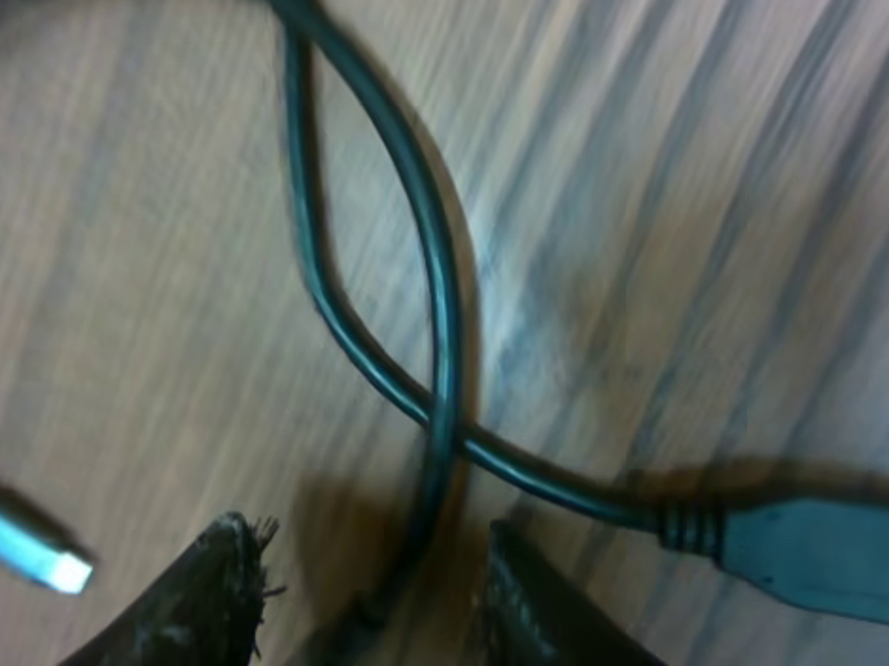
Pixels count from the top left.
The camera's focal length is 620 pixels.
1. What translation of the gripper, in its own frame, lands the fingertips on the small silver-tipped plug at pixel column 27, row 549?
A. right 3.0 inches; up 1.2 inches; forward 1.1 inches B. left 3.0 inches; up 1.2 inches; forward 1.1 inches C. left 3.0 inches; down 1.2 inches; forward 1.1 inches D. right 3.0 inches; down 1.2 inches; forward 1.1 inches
C
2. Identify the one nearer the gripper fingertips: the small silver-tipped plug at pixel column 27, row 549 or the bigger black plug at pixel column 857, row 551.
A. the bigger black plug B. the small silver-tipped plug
A
